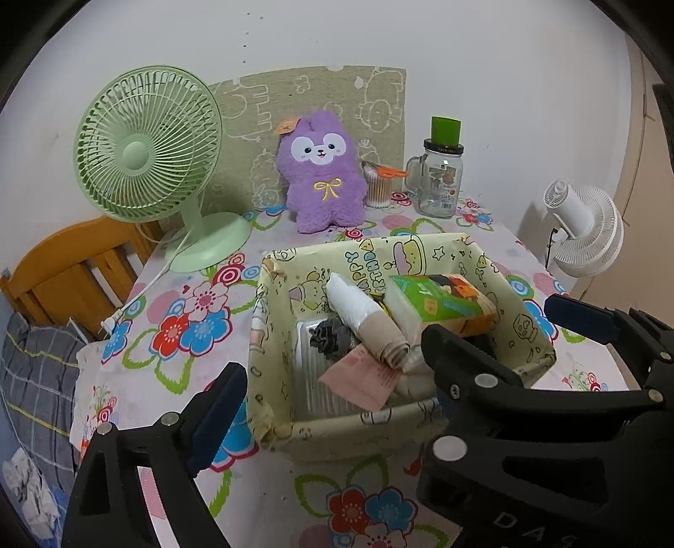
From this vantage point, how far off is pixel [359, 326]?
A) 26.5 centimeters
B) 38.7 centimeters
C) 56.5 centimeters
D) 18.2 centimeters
D
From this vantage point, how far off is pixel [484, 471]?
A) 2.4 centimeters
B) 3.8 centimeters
B
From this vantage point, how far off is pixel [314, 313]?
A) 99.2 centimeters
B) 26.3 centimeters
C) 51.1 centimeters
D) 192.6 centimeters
B
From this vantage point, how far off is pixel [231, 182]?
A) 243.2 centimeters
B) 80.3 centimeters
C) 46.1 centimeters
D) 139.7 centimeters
C
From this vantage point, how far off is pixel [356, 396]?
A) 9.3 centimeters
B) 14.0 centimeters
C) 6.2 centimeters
B
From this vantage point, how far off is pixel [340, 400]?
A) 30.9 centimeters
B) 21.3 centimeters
B
